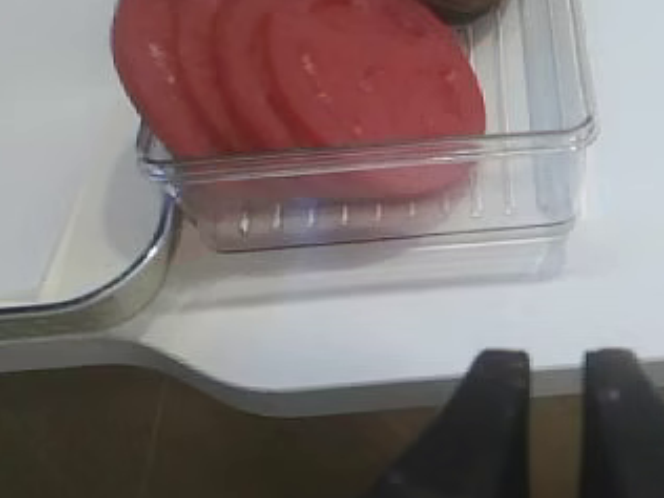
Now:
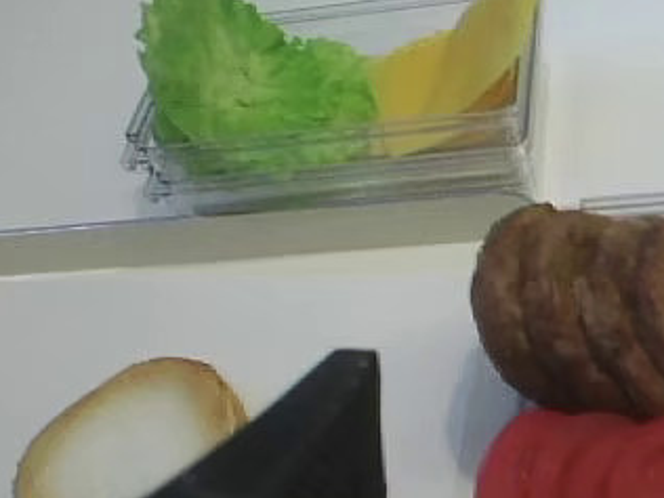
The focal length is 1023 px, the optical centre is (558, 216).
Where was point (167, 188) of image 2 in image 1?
out of view
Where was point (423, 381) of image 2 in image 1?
out of view
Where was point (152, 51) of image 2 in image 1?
out of view
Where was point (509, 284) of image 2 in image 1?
out of view
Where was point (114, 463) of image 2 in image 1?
out of view
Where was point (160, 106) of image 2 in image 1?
out of view
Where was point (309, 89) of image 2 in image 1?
out of view
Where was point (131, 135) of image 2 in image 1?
out of view
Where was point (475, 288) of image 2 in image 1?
out of view
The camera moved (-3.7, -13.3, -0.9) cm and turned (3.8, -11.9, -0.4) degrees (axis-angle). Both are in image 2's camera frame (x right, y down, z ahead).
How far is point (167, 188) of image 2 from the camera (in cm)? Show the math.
In image 1: out of view, so can't triangulate
Depth by eye: about 51.5 cm
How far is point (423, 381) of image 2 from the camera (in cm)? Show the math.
In image 1: out of view, so can't triangulate
Depth by eye: about 45.7 cm
